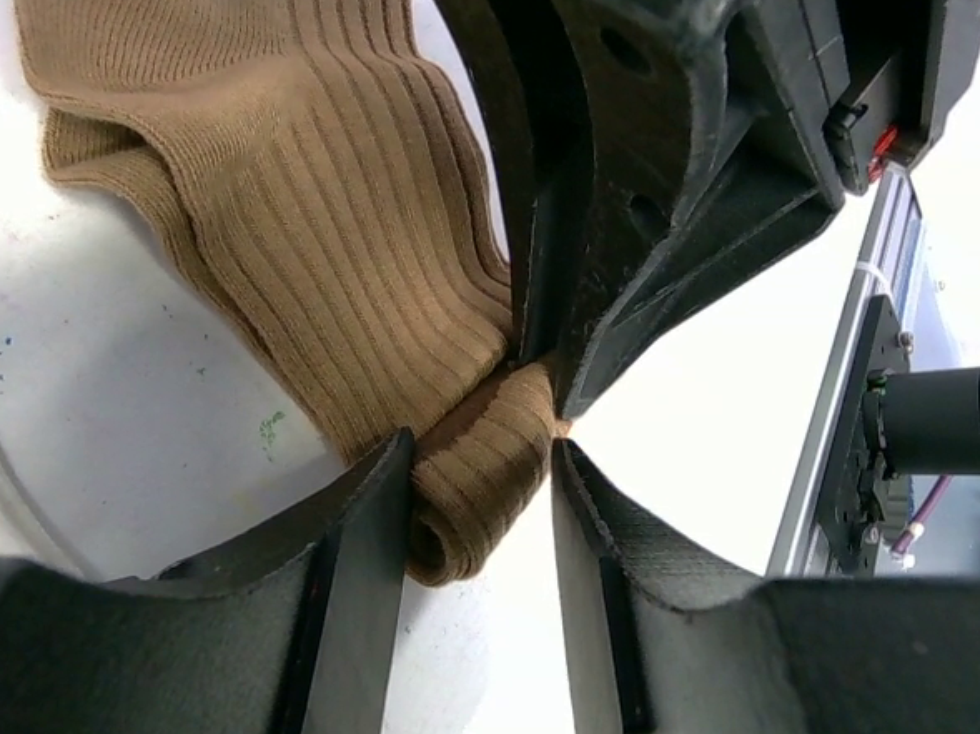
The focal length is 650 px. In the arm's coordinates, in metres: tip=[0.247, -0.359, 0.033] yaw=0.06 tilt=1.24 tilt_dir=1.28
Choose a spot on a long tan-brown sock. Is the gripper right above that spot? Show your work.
Long tan-brown sock: pixel (263, 109)
Going straight down, the gripper lands at: (480, 449)
Gap right in the picture ≈ -0.055 m
Gap up in the picture ≈ 0.063 m
Picture right, in the arm's axes = (cos(yaw), sin(yaw)) = (cos(0.06), sin(0.06)) = (0.998, 0.060)
Picture up, in the arm's axes = (-sin(yaw), cos(yaw)) = (-0.060, 0.998)
Move = gap right · picture right + gap up · picture up = -0.055 · (0.998, 0.060) + 0.063 · (-0.060, 0.998) = (-0.059, 0.060) m
New position = tip + move = (0.247, -0.359) + (-0.059, 0.060) = (0.188, -0.299) m
Length of the move = √((-0.059)² + 0.060²) = 0.084 m
Lined up (within 0.02 m)? 0.084 ≥ 0.02, so no
